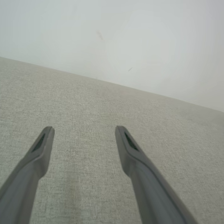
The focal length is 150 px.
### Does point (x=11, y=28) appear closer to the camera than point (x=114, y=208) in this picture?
no

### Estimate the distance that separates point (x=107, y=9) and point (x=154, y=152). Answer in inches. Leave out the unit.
18.2

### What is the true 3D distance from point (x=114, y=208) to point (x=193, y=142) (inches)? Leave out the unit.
8.3

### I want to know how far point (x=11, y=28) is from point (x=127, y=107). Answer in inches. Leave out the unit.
17.9

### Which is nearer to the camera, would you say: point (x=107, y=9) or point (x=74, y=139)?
point (x=74, y=139)

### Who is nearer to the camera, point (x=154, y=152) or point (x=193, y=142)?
point (x=154, y=152)

